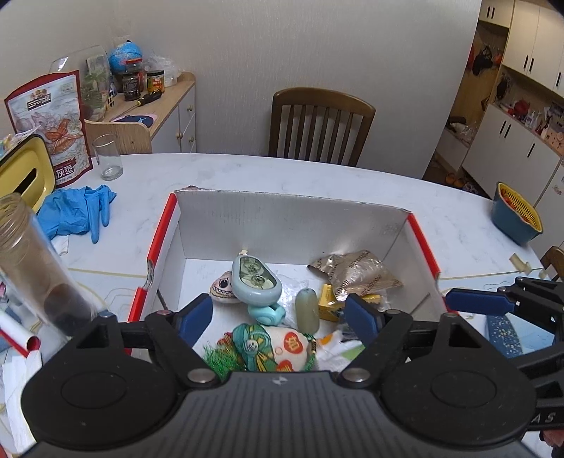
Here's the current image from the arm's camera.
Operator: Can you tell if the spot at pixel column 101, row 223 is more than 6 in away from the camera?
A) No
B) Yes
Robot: B
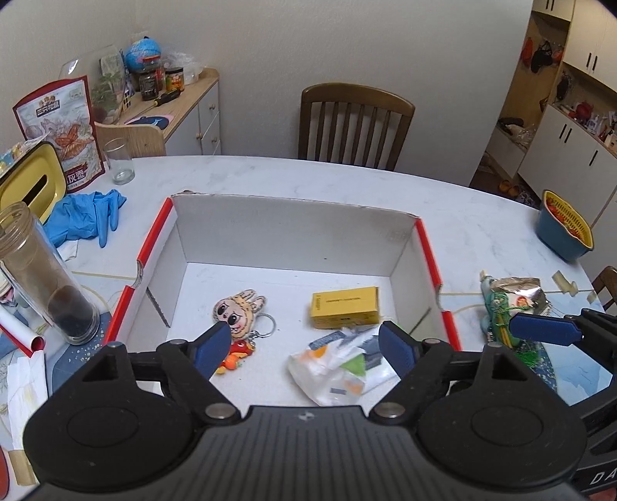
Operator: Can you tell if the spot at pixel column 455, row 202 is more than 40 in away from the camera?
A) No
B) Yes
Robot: A
